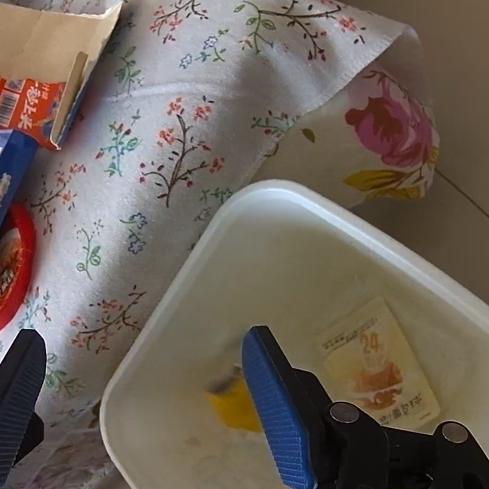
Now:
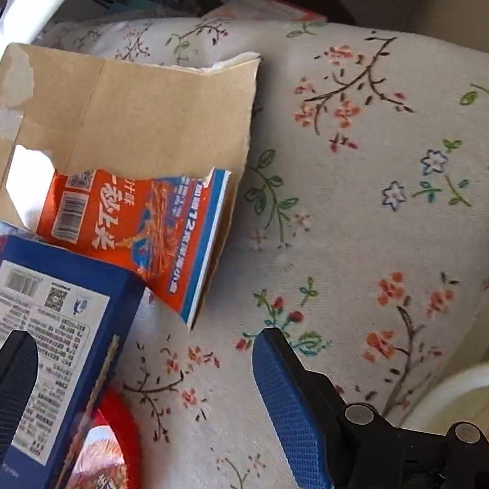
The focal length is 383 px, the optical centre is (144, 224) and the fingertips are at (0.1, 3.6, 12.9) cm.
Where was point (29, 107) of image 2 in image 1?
out of view
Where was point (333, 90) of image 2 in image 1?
[172, 12]
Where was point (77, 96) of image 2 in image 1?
[20, 34]
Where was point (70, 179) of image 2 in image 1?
[8, 82]
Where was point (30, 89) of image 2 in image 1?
out of view
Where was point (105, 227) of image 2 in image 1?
[27, 114]
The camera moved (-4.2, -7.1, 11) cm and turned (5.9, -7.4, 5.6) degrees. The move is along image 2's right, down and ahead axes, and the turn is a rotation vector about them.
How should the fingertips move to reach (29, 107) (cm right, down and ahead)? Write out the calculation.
In image 1: out of view, so can't triangulate
Depth by eye ≈ 24.5 cm
Right of the camera ≈ -7.9 cm
Down from the camera ≈ -8.0 cm
From the fingertips = (right, down, depth) − fingertips = (-7.9, -8.0, 24.5) − (0.1, 3.6, 12.9) = (-8.0, -11.6, 11.6) cm
Between the fingers? no
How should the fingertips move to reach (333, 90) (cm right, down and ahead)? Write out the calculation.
In image 1: (172, 12)
Lens distortion: too large to triangulate
Depth by eye ≈ 14.1 cm
Right of the camera ≈ 8.0 cm
Down from the camera ≈ -5.7 cm
From the fingertips = (right, down, depth) − fingertips = (8.0, -5.7, 14.1) − (0.1, 3.6, 12.9) = (7.9, -9.3, 1.2) cm
Between the fingers? no
